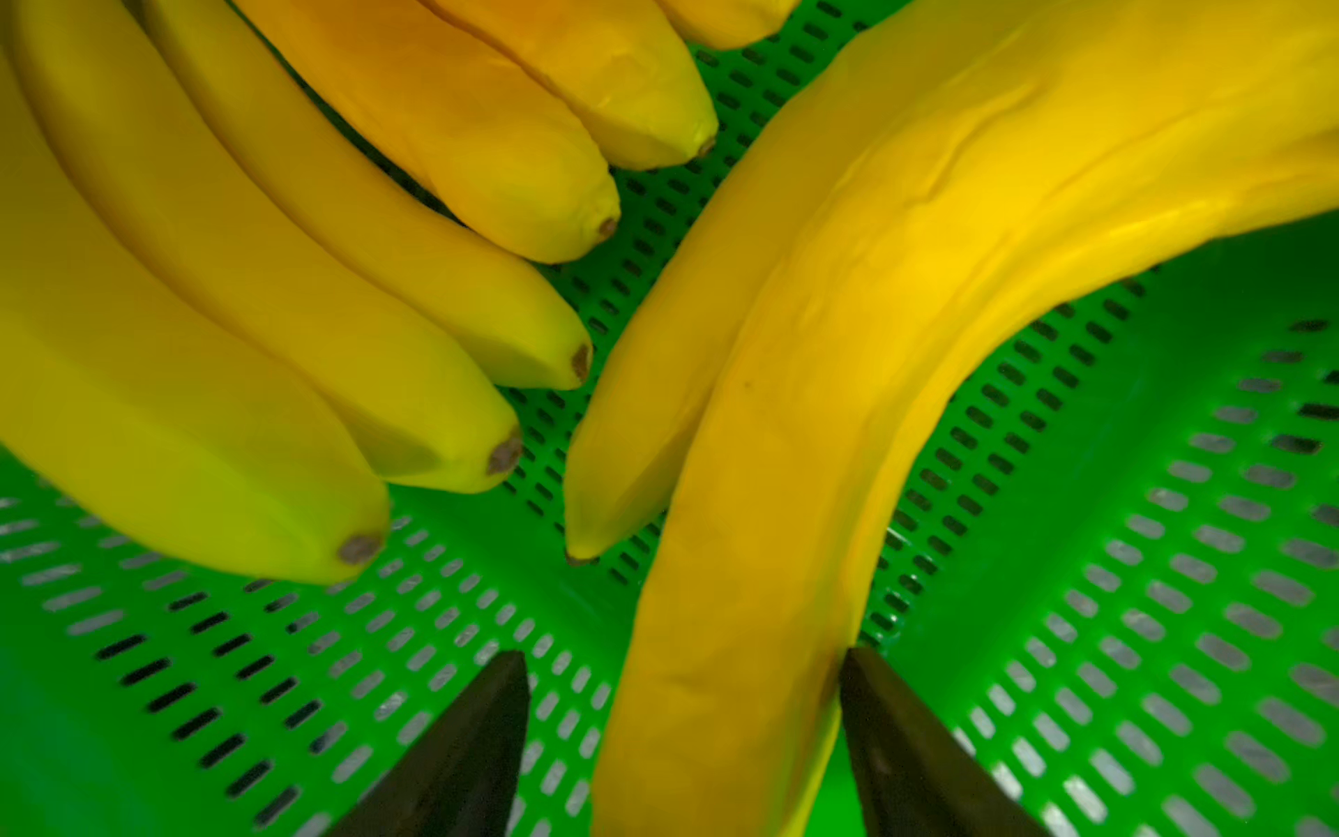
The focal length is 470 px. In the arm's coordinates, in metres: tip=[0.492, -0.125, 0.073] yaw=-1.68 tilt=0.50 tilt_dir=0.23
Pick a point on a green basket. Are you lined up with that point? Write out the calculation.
Green basket: at (1160, 580)
Where the gripper would land: (705, 586)
Error right in the picture ≈ 0.118 m
Error up in the picture ≈ 0.010 m
Picture right, in the arm's axes = (cos(yaw), sin(yaw)) = (cos(-1.68), sin(-1.68)) = (-0.109, -0.994)
Picture up, in the arm's axes = (-sin(yaw), cos(yaw)) = (0.994, -0.109)
Move = error right × picture right + error up × picture up = 0.118 × (-0.109, -0.994) + 0.010 × (0.994, -0.109) = (-0.003, -0.118) m
New position = tip + move = (0.492, -0.125) + (-0.003, -0.118) = (0.489, -0.243) m
Distance to move = √((-0.003)² + (-0.118)²) = 0.118 m
Lined up (within 0.02 m)? 0.118 ≥ 0.02, so no
